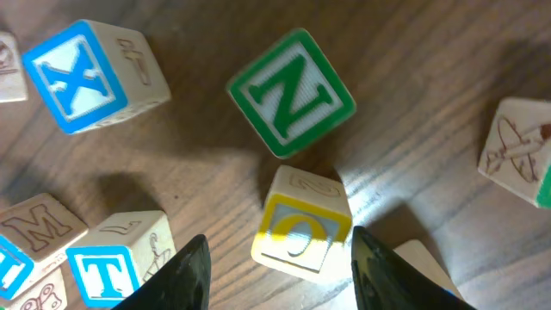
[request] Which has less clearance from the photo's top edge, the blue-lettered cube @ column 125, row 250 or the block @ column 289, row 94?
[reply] the block
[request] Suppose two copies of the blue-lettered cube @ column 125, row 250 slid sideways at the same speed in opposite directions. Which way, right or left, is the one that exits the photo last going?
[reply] right
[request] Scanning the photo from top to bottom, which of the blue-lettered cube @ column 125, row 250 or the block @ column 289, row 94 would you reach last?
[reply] the blue-lettered cube
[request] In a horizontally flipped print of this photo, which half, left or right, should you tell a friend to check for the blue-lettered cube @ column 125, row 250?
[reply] right
